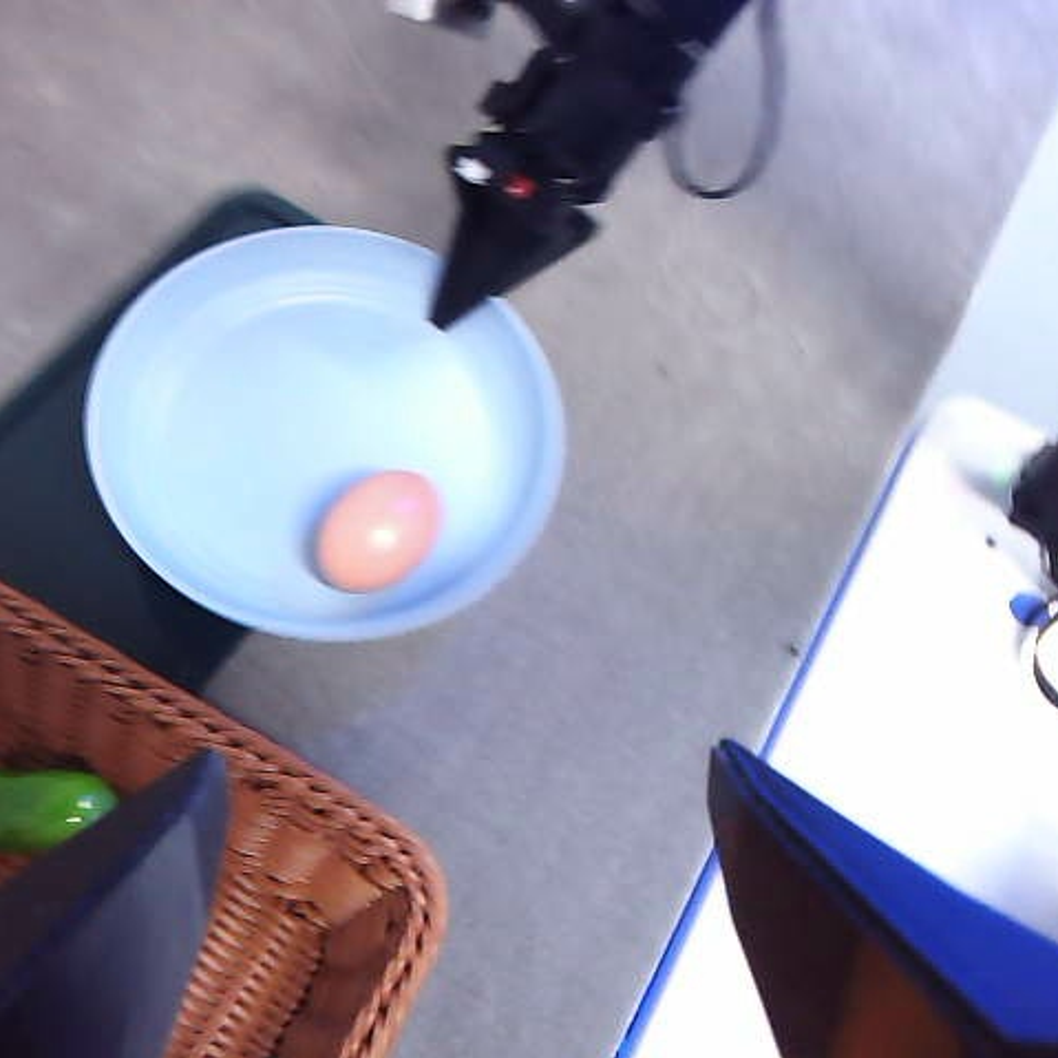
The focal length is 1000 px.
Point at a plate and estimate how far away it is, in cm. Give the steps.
Pixel: (281, 369)
Endpoints: (132, 304), (515, 563)
Size in the image = √((515 − 132)² + (563 − 304)²) = 462 px
Real size ≈ 19.9 cm
Distance = focal length × real size / size in the image = 1000 × 19.9 / 462 = 43.1 cm
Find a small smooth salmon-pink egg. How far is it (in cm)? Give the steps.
Pixel: (378, 529)
Endpoints: (319, 531), (438, 531)
Size in the image = 438 − 319 = 119 px
Real size ≈ 5.1 cm
Distance = focal length × real size / size in the image = 1000 × 5.1 / 119 = 42.9 cm
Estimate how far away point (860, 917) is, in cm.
8.6
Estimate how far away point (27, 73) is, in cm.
59.3
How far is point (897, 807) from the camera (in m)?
0.453
